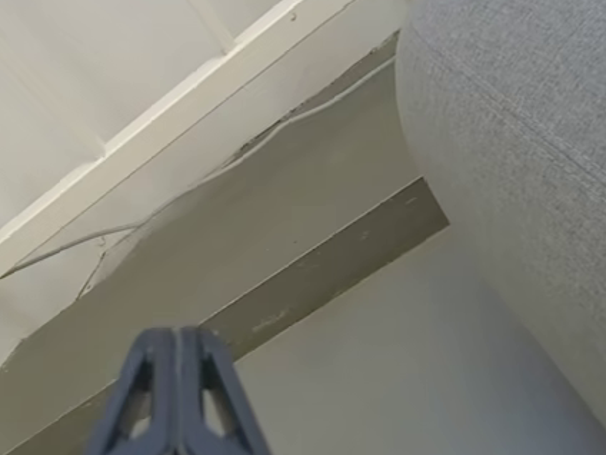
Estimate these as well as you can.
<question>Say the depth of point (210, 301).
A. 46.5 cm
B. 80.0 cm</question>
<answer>B</answer>
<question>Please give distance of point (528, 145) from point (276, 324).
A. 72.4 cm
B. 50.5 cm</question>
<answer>B</answer>
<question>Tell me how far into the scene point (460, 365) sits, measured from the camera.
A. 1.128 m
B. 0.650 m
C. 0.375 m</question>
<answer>B</answer>
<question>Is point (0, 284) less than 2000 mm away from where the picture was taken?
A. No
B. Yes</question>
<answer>B</answer>
